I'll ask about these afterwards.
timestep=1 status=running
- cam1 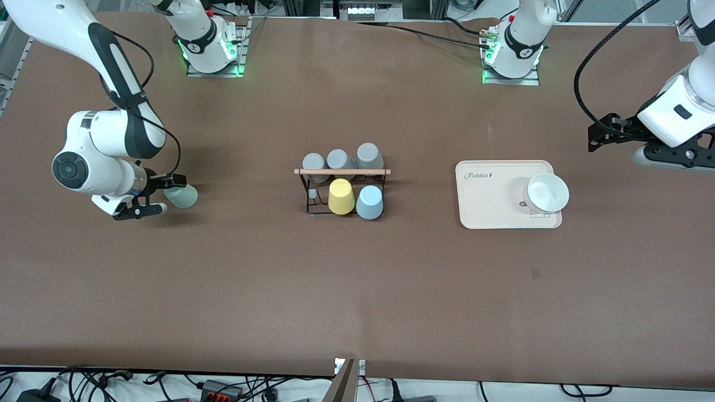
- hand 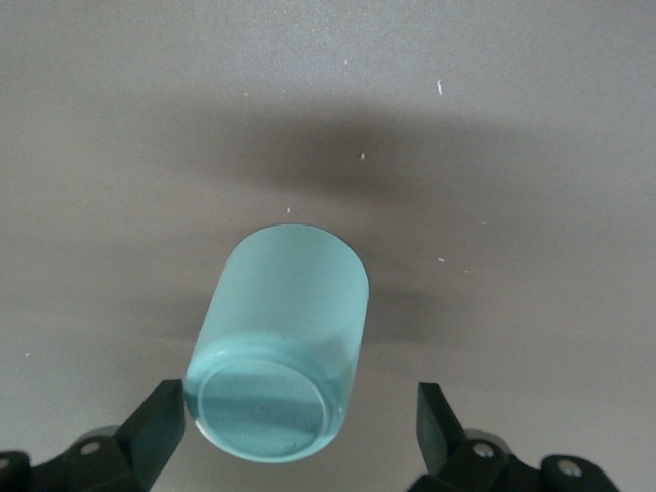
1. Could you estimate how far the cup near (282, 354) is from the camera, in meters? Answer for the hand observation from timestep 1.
0.118
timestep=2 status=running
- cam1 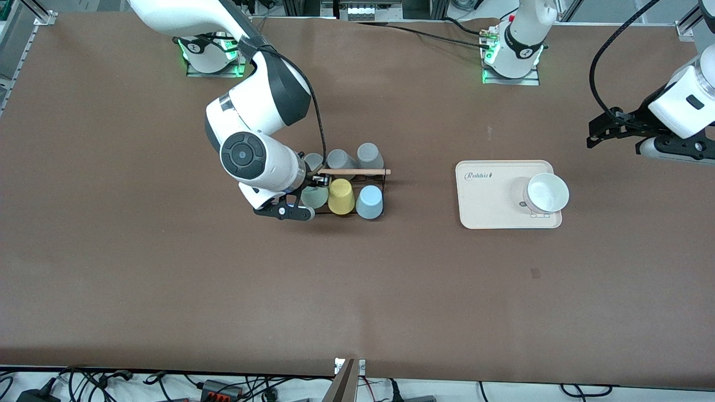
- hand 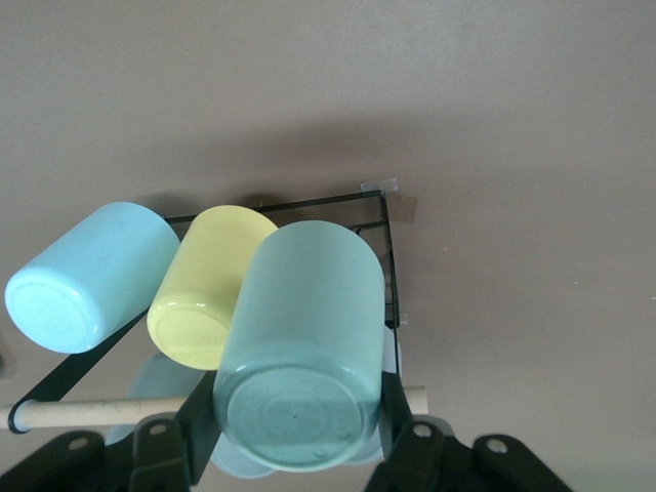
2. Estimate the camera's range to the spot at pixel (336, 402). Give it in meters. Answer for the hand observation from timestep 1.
0.127
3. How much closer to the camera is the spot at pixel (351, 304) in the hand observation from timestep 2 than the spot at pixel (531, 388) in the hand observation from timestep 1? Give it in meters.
0.080
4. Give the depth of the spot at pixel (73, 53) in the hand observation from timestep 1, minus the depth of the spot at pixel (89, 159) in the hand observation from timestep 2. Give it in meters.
-0.178
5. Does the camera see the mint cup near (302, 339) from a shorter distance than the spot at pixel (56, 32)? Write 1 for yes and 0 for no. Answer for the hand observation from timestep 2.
1
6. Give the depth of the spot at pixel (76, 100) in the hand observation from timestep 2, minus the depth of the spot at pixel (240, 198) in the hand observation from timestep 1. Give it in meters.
0.137
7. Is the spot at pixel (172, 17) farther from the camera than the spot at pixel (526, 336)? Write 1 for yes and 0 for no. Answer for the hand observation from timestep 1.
0
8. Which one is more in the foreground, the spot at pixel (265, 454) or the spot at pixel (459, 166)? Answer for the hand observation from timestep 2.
spot at pixel (265, 454)
